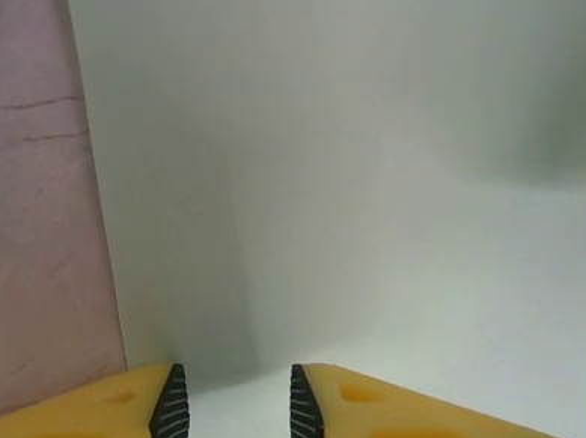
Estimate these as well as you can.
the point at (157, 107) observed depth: 0.076 m
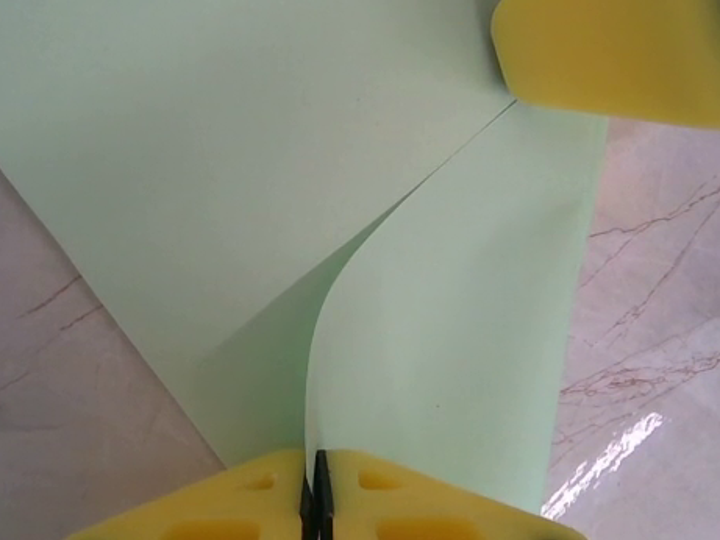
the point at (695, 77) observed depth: 0.068 m
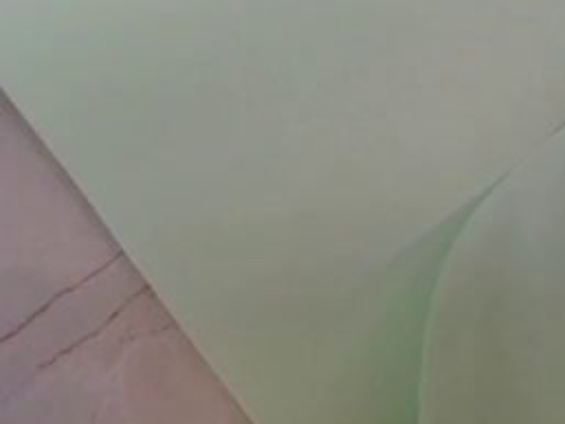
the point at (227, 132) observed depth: 0.085 m
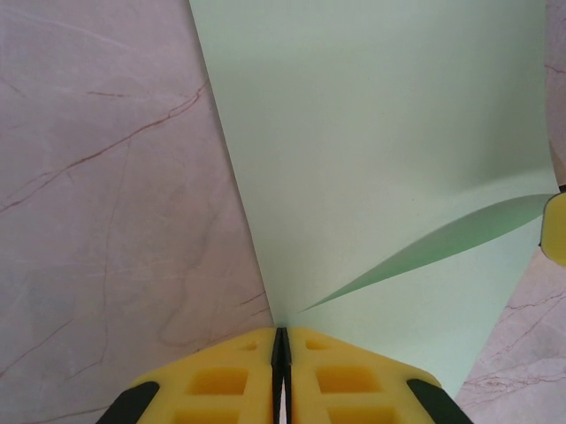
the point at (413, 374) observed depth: 0.063 m
